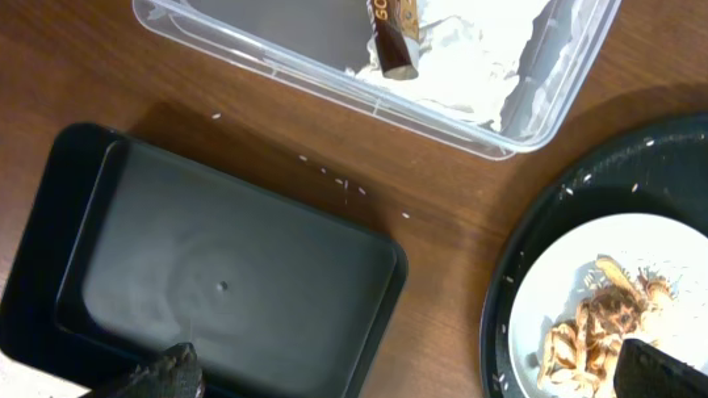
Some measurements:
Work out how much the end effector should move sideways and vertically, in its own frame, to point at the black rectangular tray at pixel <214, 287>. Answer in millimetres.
162 mm to the left, 135 mm down
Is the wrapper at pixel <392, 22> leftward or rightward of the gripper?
Left
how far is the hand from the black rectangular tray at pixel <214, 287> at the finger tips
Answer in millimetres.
302 mm
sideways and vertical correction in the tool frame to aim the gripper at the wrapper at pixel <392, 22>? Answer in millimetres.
14 mm to the left, 61 mm up
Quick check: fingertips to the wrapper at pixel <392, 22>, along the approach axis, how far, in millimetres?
246 mm
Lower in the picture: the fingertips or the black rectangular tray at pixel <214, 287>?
The fingertips
